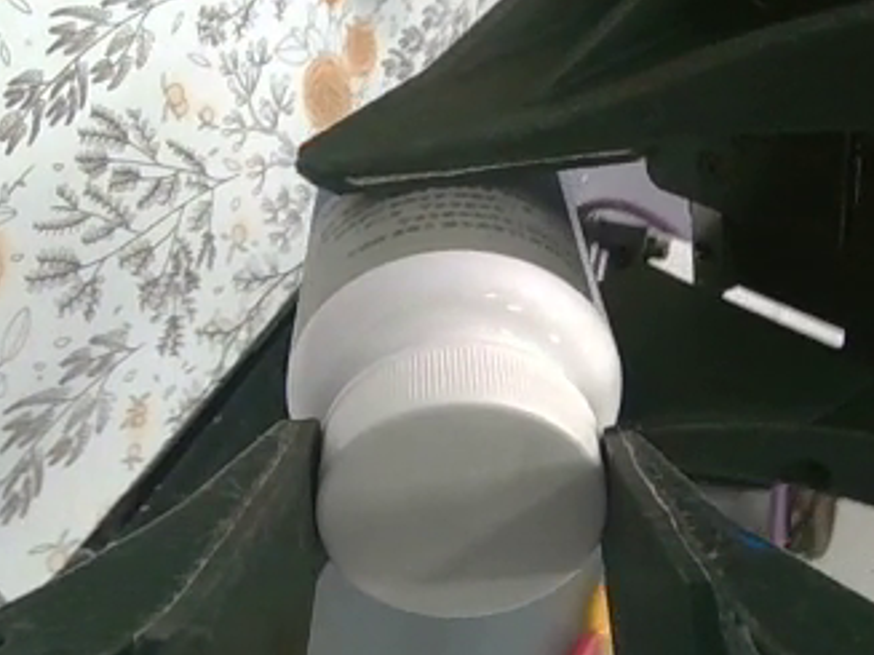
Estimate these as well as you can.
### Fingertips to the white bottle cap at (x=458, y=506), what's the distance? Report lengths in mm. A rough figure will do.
14

